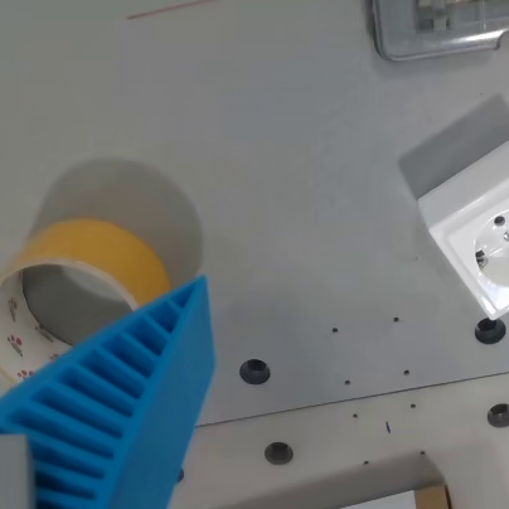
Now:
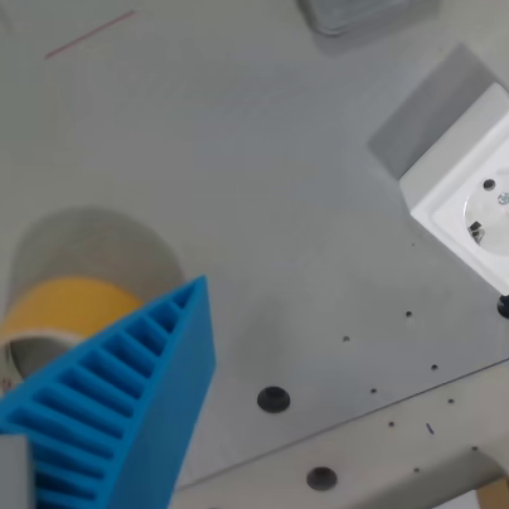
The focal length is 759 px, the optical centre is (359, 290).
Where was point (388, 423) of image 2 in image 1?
[352, 415]
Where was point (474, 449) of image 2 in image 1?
[422, 453]
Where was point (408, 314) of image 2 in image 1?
[395, 319]
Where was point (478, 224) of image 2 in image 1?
[481, 253]
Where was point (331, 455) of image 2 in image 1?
[293, 433]
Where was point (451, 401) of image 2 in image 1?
[413, 406]
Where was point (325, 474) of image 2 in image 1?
[283, 450]
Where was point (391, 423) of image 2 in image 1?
[354, 415]
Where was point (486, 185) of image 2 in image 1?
[497, 221]
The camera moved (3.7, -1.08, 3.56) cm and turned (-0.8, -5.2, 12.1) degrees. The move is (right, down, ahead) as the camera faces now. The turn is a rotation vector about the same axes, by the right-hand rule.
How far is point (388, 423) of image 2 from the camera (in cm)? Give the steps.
Match in image 1: (352, 415)
Lens distortion: small
With the camera's turn undone = (352, 415) rotated by (0.8, 5.2, -12.1) degrees = (446, 396)
Shift in x = 446 − 388 = 58 px
Pixels from centre = 446 − 359 = 87 px
Depth = (focal length × move right − pixels from centre × move ahead) ÷ shift = (759 × 3.7 − 87 × 3.56) ÷ 58 = (2808.3 − 309.72) ÷ 58 = 2498.58 ÷ 58 = 43.1 cm
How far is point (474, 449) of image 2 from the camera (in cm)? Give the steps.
Match in image 1: (422, 453)
Lens distortion: small
With the camera's turn undone = (422, 453) rotated by (0.8, 5.2, -12.1) degrees = (524, 420)
Shift in x = 524 − 474 = 50 px
Pixels from centre = 524 − 359 = 165 px
Depth = (focal length × move right − pixels from centre × move ahead) ÷ shift = (759 × 3.7 − 165 × 3.56) ÷ 50 = (2808.3 − 587.4) ÷ 50 = 2220.9 ÷ 50 = 44.4 cm
